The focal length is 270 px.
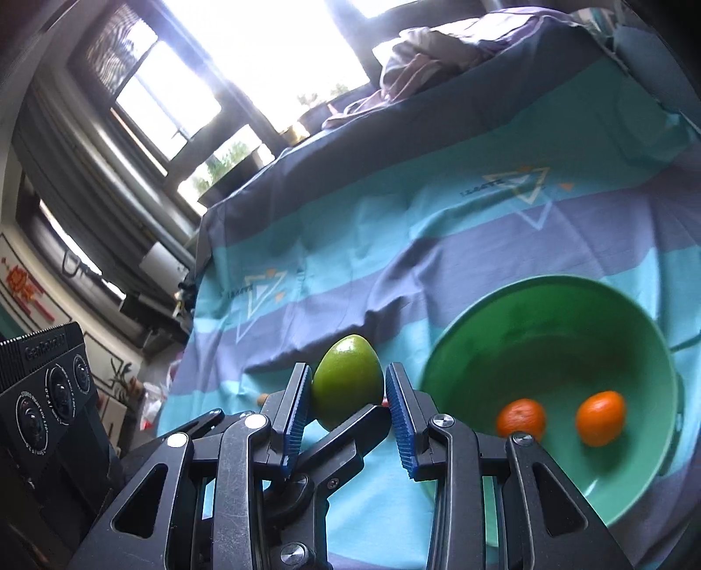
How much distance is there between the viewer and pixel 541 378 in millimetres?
194

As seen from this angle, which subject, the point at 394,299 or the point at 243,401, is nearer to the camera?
the point at 394,299

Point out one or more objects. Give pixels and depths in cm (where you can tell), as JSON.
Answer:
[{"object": "green bowl", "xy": [622, 316]}, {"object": "green lime-like fruit", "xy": [348, 382], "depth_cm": 10.7}]

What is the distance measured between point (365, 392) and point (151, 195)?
1528 millimetres

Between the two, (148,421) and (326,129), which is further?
(148,421)

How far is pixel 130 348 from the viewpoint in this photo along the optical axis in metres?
1.833

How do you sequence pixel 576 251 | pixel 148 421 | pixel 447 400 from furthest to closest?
1. pixel 148 421
2. pixel 576 251
3. pixel 447 400

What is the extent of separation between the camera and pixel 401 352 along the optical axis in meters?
0.286

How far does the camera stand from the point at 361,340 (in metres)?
0.119

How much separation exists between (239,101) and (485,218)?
1.141 m

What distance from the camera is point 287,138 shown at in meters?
1.112

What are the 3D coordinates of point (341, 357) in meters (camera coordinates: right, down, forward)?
(-0.003, 0.024, 0.112)

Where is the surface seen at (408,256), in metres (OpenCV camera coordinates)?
(0.085, -0.064, 0.378)

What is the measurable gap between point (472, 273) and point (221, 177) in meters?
1.388

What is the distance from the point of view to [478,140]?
1.424ft

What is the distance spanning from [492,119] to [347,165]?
0.334 meters

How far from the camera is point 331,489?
7.3cm

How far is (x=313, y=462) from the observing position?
7.8cm
